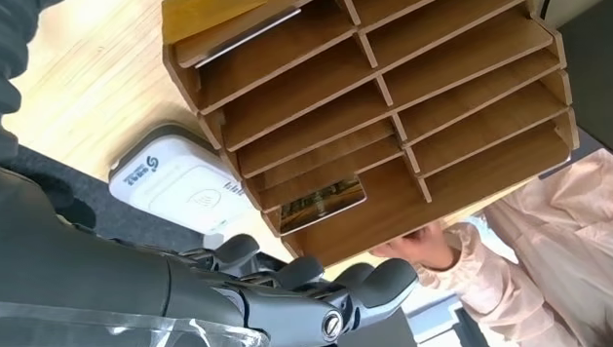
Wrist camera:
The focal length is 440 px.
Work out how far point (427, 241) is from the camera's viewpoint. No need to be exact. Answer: 69 centimeters
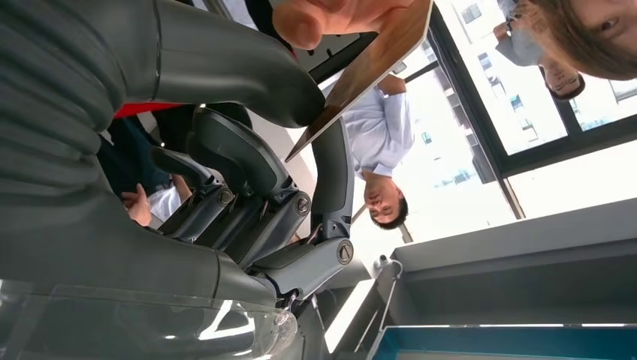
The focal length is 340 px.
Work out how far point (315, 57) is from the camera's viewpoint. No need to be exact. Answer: 128 centimeters
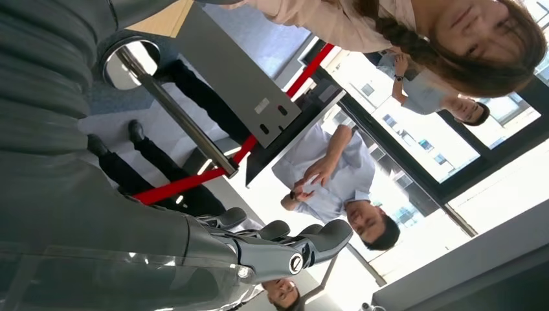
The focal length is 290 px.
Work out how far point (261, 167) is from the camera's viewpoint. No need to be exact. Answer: 141 centimeters
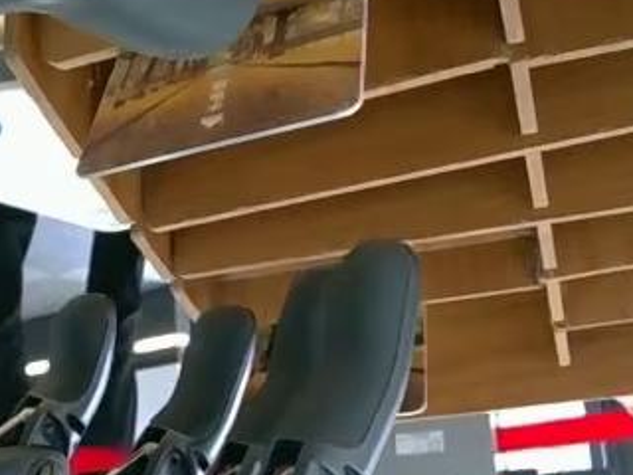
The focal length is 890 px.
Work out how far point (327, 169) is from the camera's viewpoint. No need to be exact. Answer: 26 centimeters
